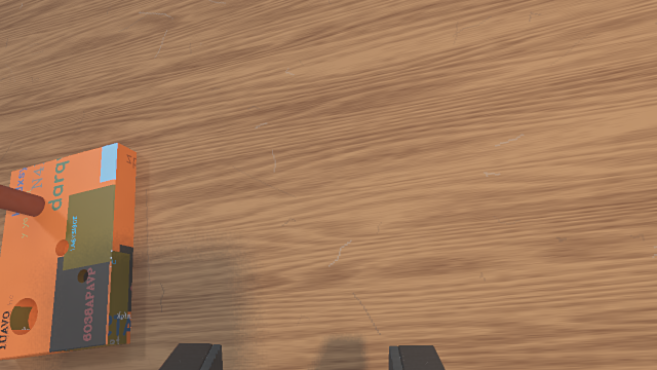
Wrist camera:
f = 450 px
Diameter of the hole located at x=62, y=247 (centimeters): 0.9
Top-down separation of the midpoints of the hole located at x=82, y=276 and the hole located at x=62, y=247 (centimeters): 2.3
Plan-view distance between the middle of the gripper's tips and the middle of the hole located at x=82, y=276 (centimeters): 14.5
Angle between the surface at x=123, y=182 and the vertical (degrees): 0
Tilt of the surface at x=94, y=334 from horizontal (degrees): 0
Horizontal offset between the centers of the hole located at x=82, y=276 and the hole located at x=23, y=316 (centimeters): 3.9
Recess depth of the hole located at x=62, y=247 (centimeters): 0.6
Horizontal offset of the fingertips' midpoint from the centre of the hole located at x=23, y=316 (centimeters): 17.6
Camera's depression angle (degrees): 65
